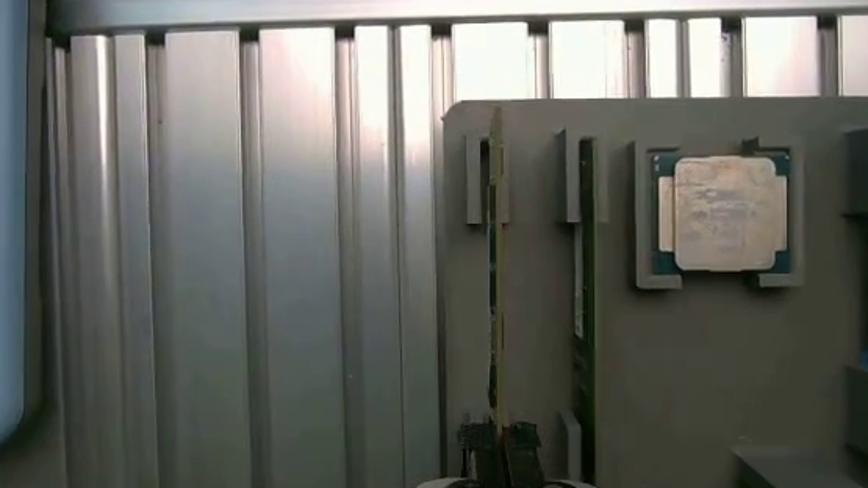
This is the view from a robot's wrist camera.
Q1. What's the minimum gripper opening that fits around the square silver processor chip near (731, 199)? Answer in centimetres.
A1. 4.8

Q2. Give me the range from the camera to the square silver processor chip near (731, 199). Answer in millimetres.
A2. 231

